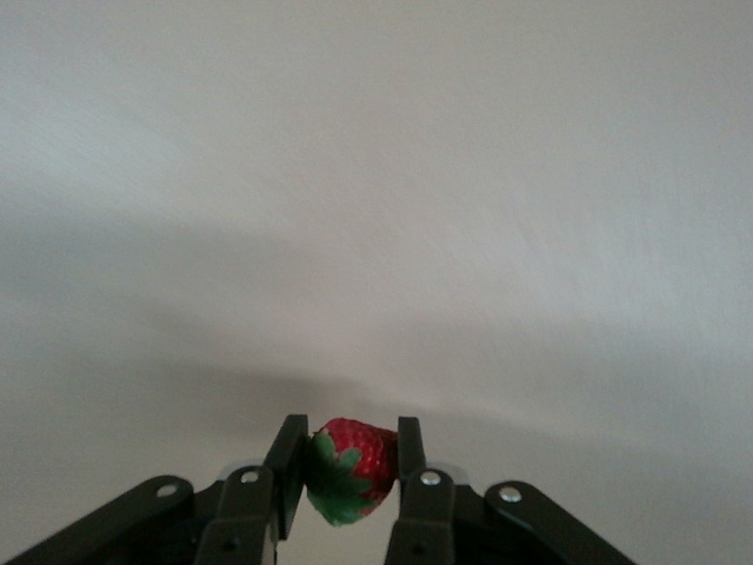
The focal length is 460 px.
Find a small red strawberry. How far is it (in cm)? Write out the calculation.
Location: (354, 470)
Endpoints: (351, 419), (351, 523)
Span in pixels = 523 - 419 = 104 px
Real span ≈ 3.1 cm
Distance from the camera = focal length × real span / span in pixels = 460 × 3.1 / 104 = 13.7 cm
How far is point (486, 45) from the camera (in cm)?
20.0
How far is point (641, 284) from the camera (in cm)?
21.1
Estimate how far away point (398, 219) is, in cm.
20.4
